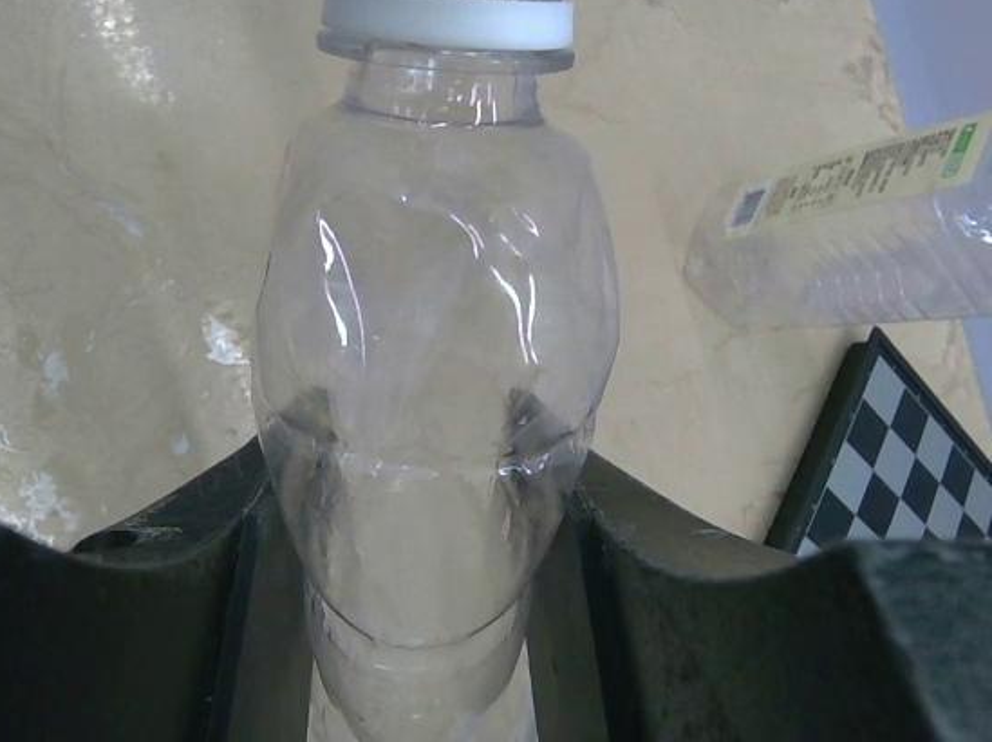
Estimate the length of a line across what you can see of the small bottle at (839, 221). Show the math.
Real size ≈ 9.1 cm
Opposite edges: (836, 156), (846, 324)
Size in the image = sqrt((846 - 836)^2 + (324 - 156)^2) = 168 px
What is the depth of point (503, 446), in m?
0.085
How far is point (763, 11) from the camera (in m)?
0.498
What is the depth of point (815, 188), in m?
0.377
